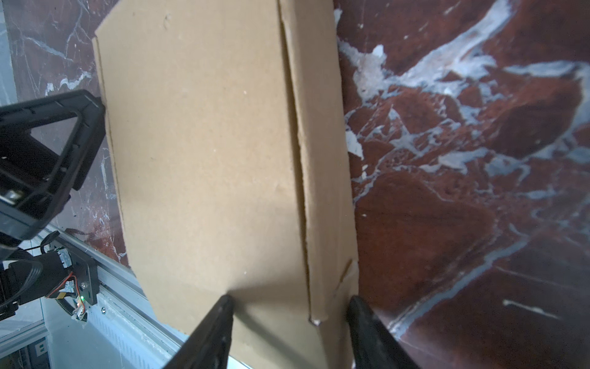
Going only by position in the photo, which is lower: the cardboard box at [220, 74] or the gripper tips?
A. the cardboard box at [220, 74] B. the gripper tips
B
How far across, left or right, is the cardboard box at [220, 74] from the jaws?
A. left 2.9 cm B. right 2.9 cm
A
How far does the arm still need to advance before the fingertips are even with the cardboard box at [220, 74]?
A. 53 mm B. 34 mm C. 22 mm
B
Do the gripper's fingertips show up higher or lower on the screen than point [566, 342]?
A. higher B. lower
A
